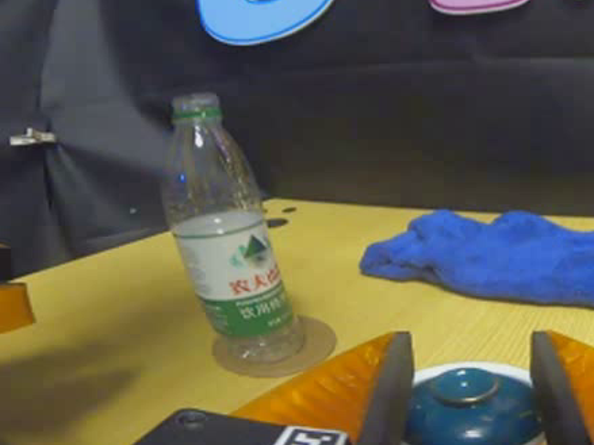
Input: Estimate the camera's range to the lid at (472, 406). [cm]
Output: 12.4 centimetres
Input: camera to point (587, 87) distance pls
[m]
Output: 0.326 metres
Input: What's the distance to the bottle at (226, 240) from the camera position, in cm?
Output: 23.7 centimetres
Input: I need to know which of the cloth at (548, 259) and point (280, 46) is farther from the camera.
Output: point (280, 46)
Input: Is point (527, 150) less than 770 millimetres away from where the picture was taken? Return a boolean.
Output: true
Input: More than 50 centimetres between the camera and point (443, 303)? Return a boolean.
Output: false
